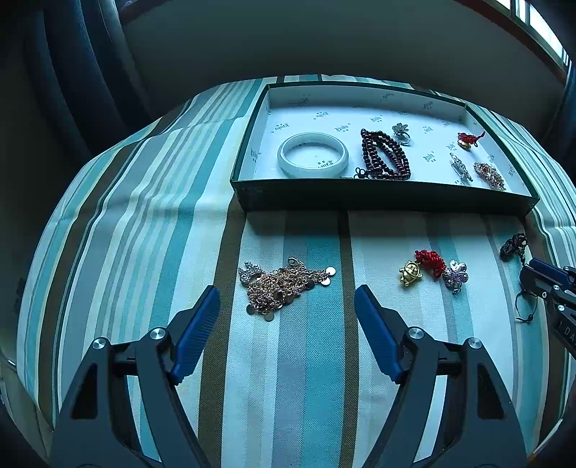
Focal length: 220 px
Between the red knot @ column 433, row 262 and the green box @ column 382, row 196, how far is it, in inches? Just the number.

2.5

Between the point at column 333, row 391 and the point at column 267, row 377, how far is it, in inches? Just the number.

1.6

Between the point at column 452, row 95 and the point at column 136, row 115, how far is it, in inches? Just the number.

45.9

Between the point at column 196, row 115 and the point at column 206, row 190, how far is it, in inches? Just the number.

9.9

